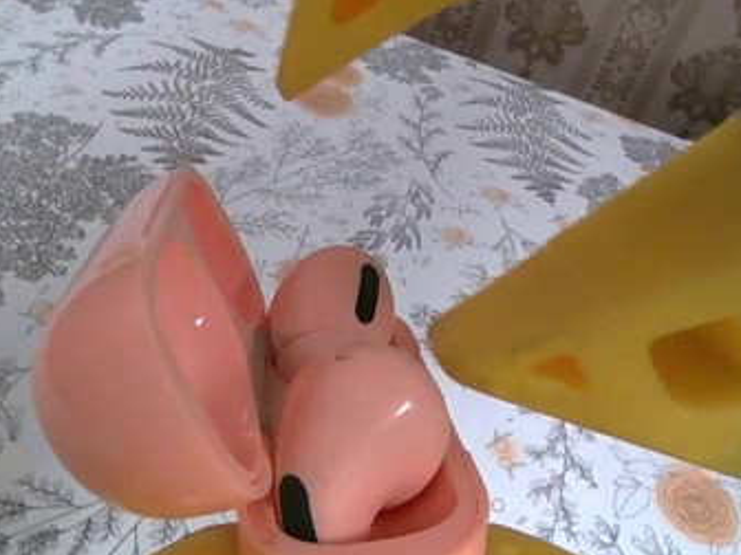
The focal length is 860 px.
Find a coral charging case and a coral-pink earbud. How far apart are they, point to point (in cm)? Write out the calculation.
Coral charging case: at (155, 368), depth ~ 6.0 cm
Coral-pink earbud: at (367, 426), depth ~ 7.1 cm
Difference in the image plane ~ 1.6 cm
Depth difference = 7.1 - 6.0 = 1.1 cm
Total distance = sqrt(difference in the image plane**2 + depth difference**2) = sqrt(1.6**2 + 1.1**2) = 1.9 cm
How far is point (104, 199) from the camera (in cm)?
44.3
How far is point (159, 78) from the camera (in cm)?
53.9
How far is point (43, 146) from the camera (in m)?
0.462
